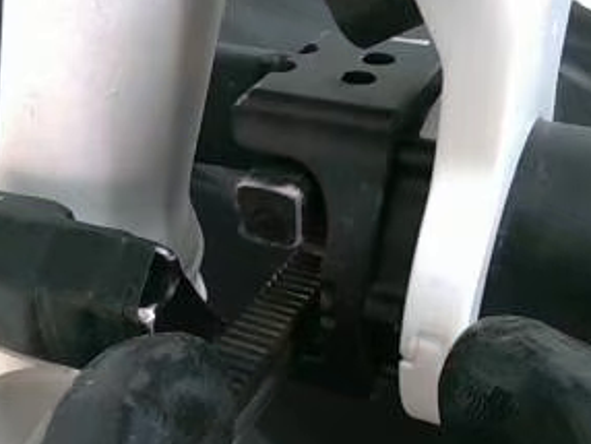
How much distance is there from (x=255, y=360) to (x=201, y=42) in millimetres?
53

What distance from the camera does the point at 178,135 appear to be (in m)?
0.14

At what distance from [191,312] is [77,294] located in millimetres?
17

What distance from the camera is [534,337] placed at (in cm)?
8.7

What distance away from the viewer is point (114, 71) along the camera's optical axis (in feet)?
0.43

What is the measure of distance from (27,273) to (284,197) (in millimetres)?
39

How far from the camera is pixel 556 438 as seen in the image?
0.07 m

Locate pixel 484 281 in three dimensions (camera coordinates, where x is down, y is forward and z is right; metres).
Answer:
(0.008, 0.107, 0.024)

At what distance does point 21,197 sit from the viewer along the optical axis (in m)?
0.13

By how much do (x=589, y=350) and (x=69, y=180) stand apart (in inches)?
3.43

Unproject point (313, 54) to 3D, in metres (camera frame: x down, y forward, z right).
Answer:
(-0.026, 0.136, 0.003)

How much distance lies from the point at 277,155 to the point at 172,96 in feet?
0.07

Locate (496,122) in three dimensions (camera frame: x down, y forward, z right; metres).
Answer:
(-0.012, 0.104, 0.024)

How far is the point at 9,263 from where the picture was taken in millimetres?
122

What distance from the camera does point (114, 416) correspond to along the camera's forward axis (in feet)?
0.23

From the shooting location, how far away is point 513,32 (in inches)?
3.95

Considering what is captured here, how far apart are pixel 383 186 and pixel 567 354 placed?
43mm

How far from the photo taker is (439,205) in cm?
10.6
